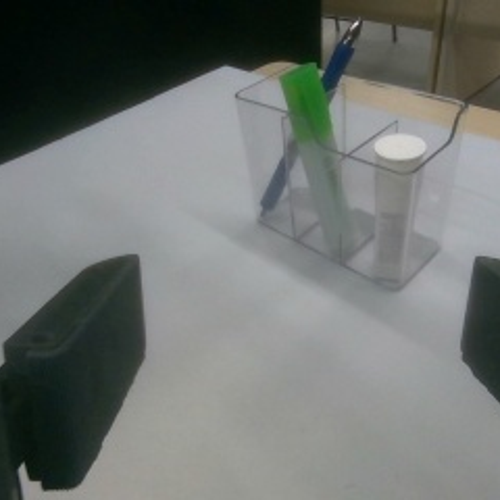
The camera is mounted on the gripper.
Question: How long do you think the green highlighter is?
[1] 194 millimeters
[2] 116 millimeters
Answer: 2

